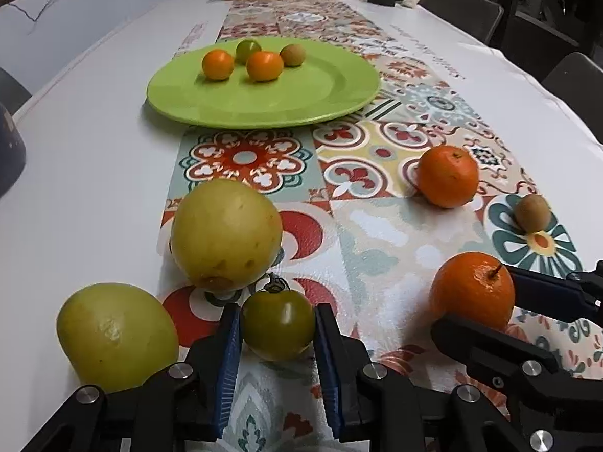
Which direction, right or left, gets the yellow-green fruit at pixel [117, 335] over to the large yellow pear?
right
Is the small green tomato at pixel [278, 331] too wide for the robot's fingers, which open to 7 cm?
nope
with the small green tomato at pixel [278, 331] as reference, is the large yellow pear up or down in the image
up
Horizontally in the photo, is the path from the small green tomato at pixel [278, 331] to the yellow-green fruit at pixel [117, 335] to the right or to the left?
left
